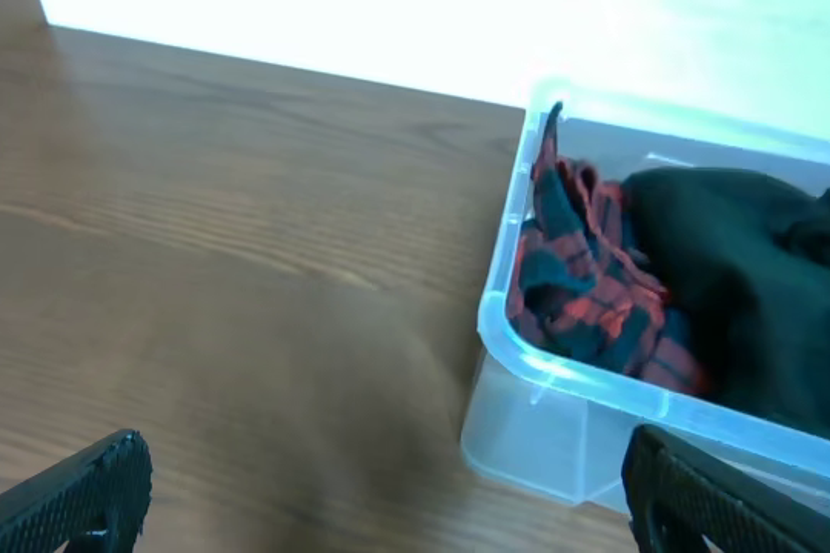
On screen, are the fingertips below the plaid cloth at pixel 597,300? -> Yes.
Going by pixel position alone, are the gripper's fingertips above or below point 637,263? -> The gripper's fingertips appear below point 637,263 in the photo.
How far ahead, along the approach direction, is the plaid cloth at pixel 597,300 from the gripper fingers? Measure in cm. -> The axial distance from the jaws to the plaid cloth at pixel 597,300 is 15.4cm.
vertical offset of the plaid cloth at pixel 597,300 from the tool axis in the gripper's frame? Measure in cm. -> The gripper's vertical error to the plaid cloth at pixel 597,300, expressed in its own frame, is 5.1cm down.
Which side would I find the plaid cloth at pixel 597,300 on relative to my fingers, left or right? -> Relative to my fingers, the plaid cloth at pixel 597,300 is on my right.
